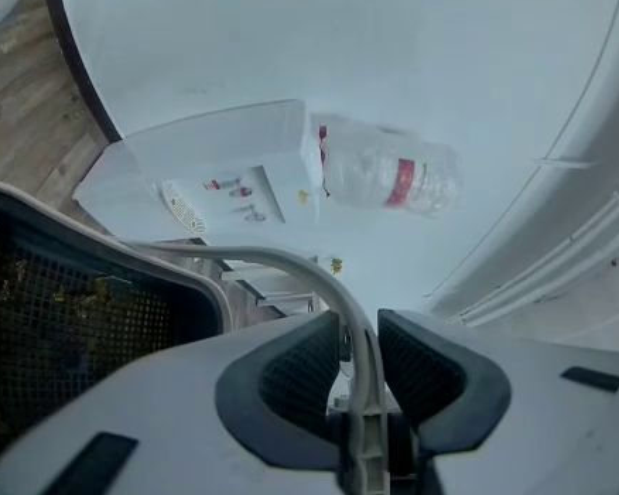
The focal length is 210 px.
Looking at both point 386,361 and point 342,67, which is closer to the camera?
point 386,361

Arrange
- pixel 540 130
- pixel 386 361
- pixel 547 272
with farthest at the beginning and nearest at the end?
1. pixel 547 272
2. pixel 540 130
3. pixel 386 361

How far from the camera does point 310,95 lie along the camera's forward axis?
555 millimetres

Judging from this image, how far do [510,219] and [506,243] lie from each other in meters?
0.528

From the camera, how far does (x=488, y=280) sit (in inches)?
87.20

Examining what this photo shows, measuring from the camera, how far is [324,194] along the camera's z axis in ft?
2.264

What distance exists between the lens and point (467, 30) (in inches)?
12.25

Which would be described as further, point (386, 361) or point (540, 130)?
point (540, 130)

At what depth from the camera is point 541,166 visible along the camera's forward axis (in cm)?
72.9

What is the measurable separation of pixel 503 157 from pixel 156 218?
1478 millimetres

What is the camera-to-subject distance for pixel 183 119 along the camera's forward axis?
2.012 feet

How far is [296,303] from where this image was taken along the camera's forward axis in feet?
7.289

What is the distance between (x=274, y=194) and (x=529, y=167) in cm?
136.3

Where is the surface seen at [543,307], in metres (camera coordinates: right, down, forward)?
(2.889, 0.948, 1.744)

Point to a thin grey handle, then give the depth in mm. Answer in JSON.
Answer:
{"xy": [314, 276], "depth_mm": 131}

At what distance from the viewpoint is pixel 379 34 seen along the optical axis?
1.252 ft

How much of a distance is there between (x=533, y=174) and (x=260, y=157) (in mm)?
1494

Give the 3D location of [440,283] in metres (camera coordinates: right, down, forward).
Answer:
(1.522, 0.481, 2.247)
